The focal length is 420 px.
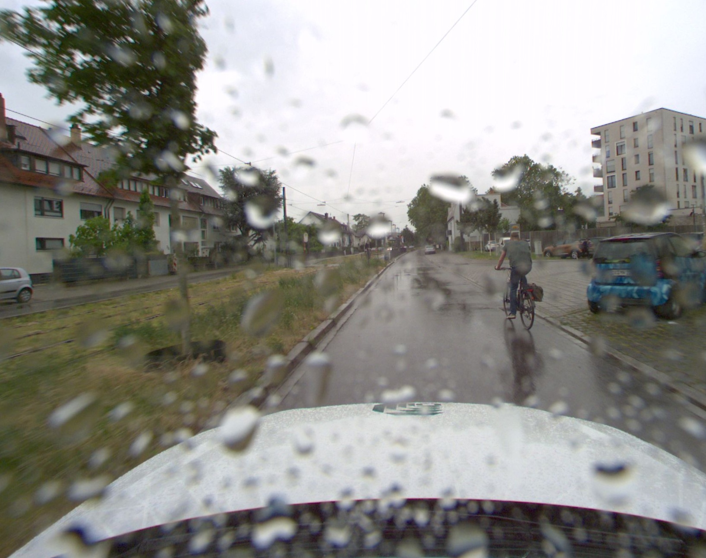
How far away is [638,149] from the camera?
65676mm

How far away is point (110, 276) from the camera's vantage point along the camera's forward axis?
3003 centimetres

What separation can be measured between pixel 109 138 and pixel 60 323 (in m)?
9.03

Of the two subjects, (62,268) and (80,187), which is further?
(80,187)

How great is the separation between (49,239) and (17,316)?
22110 millimetres

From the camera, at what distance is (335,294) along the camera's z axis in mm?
12013

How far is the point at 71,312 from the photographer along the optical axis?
555 inches

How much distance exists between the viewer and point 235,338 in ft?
21.5

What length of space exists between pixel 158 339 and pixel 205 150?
2.95 meters

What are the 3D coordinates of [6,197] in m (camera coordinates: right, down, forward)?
(-21.01, -5.10, 28.16)

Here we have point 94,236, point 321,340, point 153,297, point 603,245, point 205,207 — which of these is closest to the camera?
point 321,340

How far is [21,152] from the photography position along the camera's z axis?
2942 cm

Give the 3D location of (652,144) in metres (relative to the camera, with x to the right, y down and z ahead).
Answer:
(50.74, -22.28, 63.61)

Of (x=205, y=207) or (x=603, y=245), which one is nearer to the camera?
(x=603, y=245)

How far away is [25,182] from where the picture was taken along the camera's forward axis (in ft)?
94.6

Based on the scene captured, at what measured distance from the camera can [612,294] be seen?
24.5ft

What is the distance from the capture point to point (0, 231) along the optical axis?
1097 inches

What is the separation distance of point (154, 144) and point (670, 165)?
266 ft

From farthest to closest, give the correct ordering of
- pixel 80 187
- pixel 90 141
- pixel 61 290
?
1. pixel 80 187
2. pixel 61 290
3. pixel 90 141

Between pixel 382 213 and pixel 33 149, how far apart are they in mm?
27094

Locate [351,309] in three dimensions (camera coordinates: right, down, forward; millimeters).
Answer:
(39, 713, 10456)

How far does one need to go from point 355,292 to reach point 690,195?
79.0m

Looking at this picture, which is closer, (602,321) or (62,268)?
(602,321)
